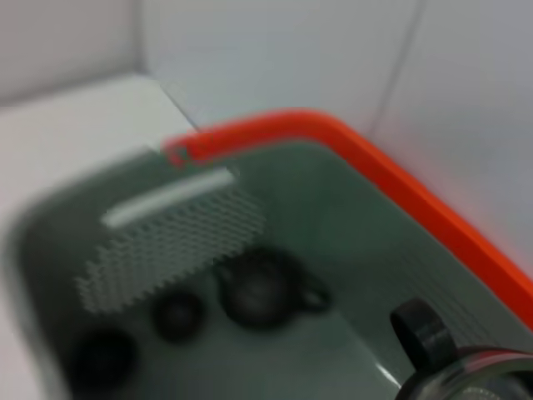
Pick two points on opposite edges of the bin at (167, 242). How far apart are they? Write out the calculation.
Real span ≈ 30.0 cm
Opposite edges: (9, 255), (502, 255)
Span in pixels = 502 − 9 = 493 px
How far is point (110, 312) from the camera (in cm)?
43.1
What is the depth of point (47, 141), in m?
0.606
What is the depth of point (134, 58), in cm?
69.6
